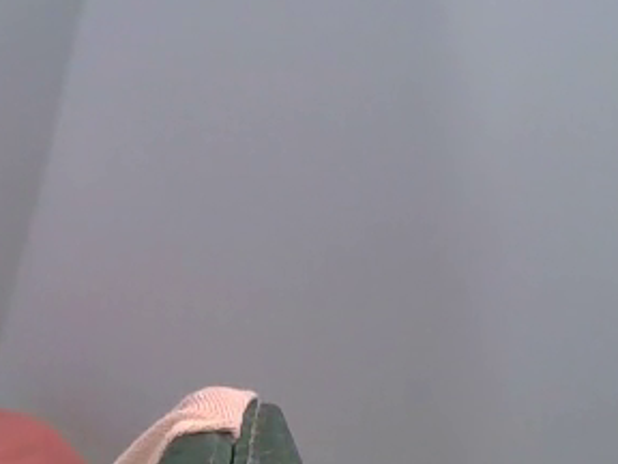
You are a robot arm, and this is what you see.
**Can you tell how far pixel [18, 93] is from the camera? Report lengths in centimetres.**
82.1 cm

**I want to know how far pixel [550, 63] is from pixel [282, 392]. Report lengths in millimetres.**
408 mm

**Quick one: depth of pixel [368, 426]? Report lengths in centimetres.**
82.7 cm

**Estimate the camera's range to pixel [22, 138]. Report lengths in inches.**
33.8 in

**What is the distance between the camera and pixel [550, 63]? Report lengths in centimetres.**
69.3 cm

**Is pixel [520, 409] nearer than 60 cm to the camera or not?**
no

